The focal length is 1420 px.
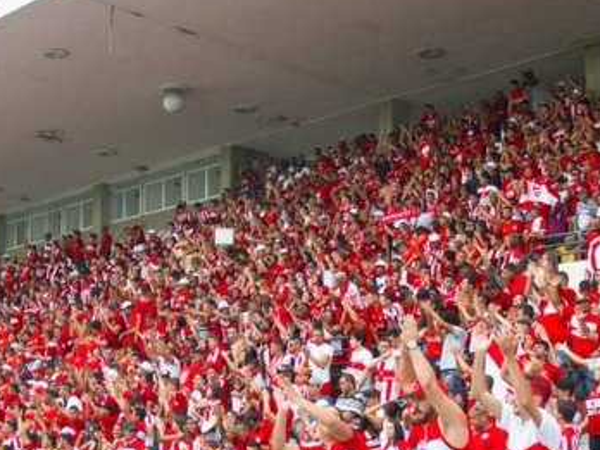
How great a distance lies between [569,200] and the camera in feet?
53.6

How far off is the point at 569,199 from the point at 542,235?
598 mm

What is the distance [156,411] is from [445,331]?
4.63 metres

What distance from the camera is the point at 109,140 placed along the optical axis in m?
25.8

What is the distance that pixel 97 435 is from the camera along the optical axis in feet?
52.1

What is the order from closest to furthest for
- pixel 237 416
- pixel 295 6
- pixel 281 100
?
pixel 237 416 → pixel 295 6 → pixel 281 100

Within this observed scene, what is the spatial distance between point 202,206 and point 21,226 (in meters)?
8.05

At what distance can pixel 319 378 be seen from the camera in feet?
45.0

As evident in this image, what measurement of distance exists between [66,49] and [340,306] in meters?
6.37

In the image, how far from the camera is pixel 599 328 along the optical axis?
39.8 ft

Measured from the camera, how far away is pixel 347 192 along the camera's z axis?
67.5 feet

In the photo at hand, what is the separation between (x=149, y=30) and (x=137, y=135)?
20.4ft

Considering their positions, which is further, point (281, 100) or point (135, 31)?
point (281, 100)

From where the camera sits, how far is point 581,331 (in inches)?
481

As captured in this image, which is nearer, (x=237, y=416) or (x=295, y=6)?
(x=237, y=416)

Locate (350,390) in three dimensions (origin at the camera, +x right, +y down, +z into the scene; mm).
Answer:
(451, 1469, 12597)

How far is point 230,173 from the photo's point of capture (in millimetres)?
25839

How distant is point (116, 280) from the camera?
23.7 m

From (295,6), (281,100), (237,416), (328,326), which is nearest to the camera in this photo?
(237,416)

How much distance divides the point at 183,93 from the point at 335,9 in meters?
4.54

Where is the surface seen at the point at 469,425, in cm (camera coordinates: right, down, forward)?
(103, 122, 865)

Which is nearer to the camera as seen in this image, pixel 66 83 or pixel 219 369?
pixel 219 369

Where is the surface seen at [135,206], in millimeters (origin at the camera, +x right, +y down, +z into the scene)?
(-3303, -379, 28498)
